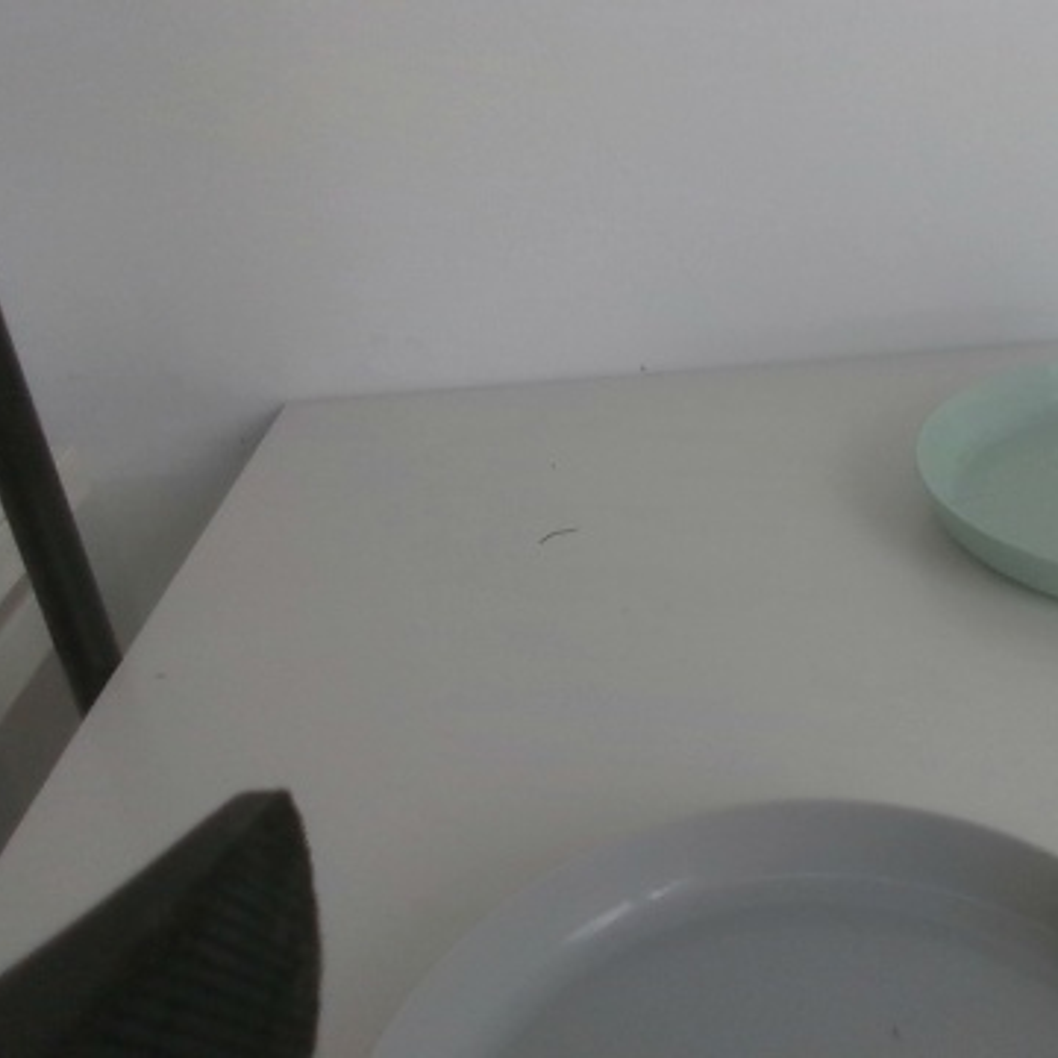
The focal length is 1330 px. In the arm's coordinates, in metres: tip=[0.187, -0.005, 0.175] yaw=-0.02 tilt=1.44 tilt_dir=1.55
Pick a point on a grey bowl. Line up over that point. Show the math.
Grey bowl: pixel (780, 936)
Where the gripper would land: below the image
Error right in the image: about 0.013 m
Error up in the image: about 0.154 m
Image right, in the arm's axes = (cos(yaw), sin(yaw)) = (cos(-0.02), sin(-0.02)) = (1.000, -0.020)
Image up, in the arm's axes = (-sin(yaw), cos(yaw)) = (0.020, 1.000)
Move = error right * image right + error up * image up = 0.013 * (1.000, -0.020) + 0.154 * (0.020, 1.000) = (0.016, 0.154) m
Goal = tip + move = (0.187, -0.005) + (0.016, 0.154) = (0.203, 0.149) m
Length of the move = sqrt(0.016^2 + 0.154^2) = 0.155 m
Lined up before moving (within 0.02 m)? 0.155 >= 0.02, so no
